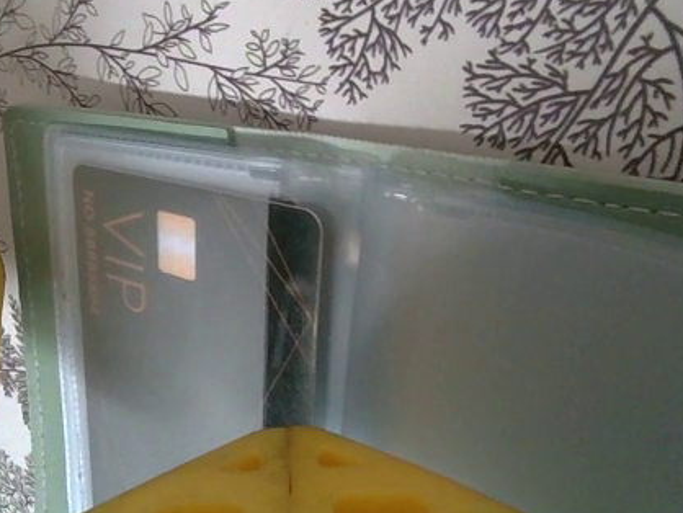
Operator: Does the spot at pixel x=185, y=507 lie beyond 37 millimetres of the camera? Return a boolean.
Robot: True
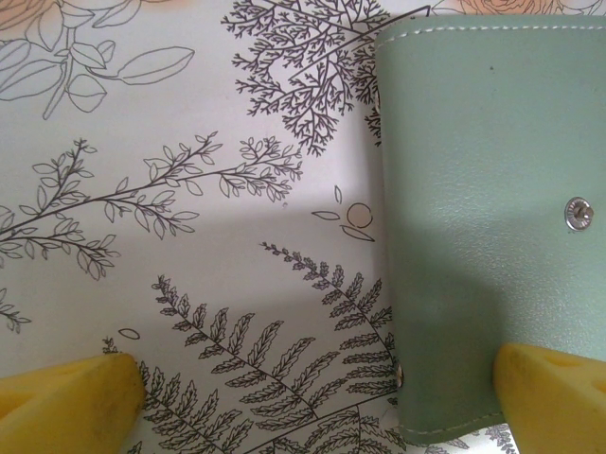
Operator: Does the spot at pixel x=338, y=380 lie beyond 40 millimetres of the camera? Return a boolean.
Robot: True
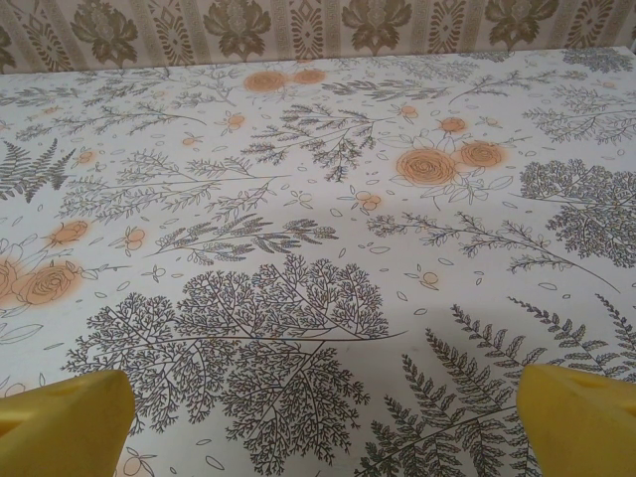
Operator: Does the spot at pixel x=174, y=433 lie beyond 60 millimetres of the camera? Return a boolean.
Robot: True
